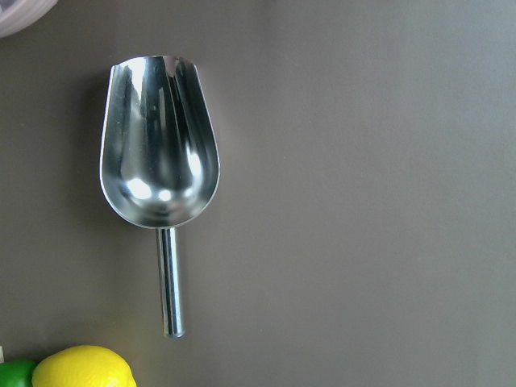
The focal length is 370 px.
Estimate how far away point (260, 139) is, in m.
0.347
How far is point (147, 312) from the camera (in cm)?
37.2
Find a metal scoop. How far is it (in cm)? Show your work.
Pixel: (158, 152)
Opposite edges: (106, 197), (212, 197)
Apparent span = 212 − 106 = 106 px
Physical span ≈ 8.6 cm
Depth = focal length × physical span / apparent span = 370 × 8.6 / 106 = 30.0 cm
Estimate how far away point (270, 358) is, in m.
0.391
